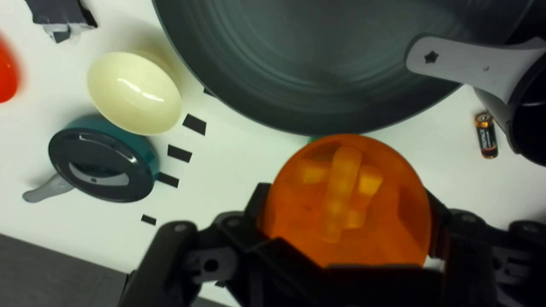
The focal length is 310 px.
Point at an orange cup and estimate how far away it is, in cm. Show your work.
Position in the image: (379, 238)
Edges: (266, 201), (429, 200)
Apparent size = √((429 − 266)² + (201 − 200)²) = 163 px
Physical size ≈ 7.4 cm
Distance from the camera = focal length × physical size / apparent size = 310 × 7.4 / 163 = 14.1 cm
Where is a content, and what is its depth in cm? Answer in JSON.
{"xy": [343, 170], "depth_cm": 14.1}
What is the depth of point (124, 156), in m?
0.33
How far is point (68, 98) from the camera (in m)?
0.33
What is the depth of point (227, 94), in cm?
26.9
